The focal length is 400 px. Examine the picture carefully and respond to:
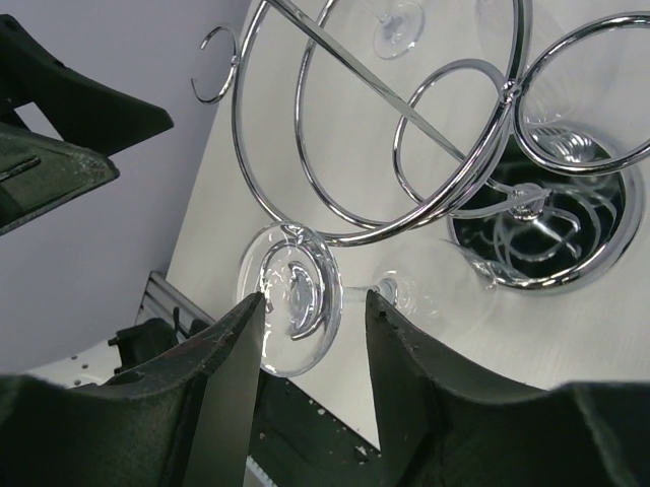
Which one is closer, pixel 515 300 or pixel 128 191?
pixel 515 300

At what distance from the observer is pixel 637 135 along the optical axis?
298 millimetres

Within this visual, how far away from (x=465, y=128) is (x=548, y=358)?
0.740 ft

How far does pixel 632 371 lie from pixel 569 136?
0.614 ft

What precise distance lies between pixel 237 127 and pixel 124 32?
59.5 centimetres

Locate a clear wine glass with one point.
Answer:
(295, 294)

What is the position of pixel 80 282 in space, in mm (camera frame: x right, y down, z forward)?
(-441, 65, 713)

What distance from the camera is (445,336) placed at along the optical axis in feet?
1.217

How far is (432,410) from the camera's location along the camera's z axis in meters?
0.062

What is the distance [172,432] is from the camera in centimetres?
5.5

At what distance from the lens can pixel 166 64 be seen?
709 mm

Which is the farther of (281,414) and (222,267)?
(222,267)

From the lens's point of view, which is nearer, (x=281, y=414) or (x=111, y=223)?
(x=281, y=414)

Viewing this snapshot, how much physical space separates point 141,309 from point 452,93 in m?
0.691

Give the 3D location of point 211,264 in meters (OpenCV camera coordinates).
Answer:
(-0.187, 0.029, 0.657)

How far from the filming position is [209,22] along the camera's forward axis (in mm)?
738

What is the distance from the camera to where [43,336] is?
2.280 ft

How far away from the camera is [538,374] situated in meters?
0.314
